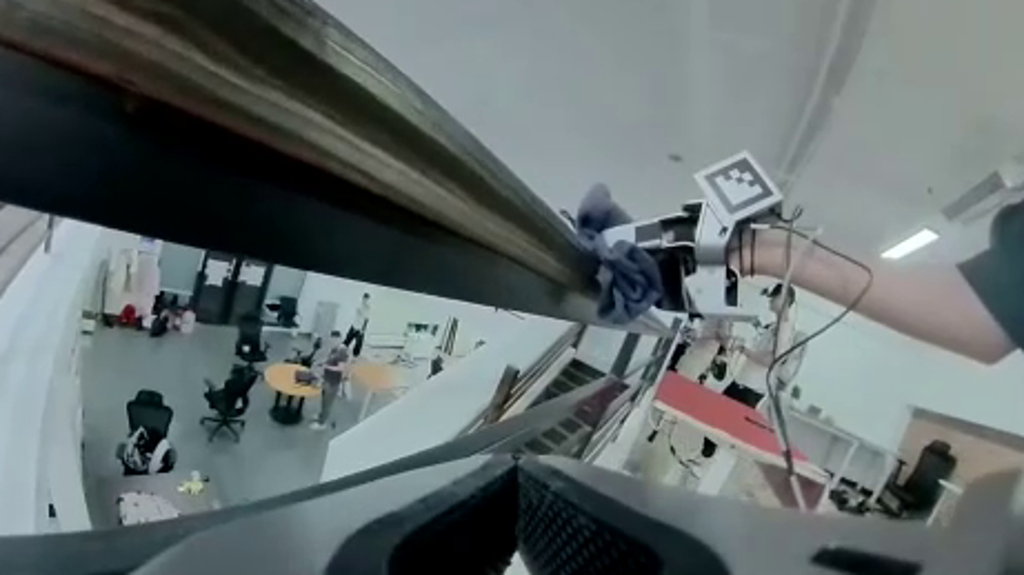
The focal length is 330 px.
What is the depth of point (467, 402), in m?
3.617
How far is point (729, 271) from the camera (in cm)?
31.9
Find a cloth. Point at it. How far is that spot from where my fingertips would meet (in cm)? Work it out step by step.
Where the fingertips would meet: at (539, 442), depth ≈ 11.0 cm
Cloth: at (627, 276), depth ≈ 36.1 cm
Forward = object depth - fingertip depth = 36.1 - 11.0 = 25.1 cm
Right of the fingertips ≈ 11.5 cm
Down from the fingertips ≈ -6.6 cm
Distance = √(forward² + right² + down²) = √(25.1² + 11.5² + (-6.6)²) = 28.4 cm
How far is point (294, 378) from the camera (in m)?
5.155
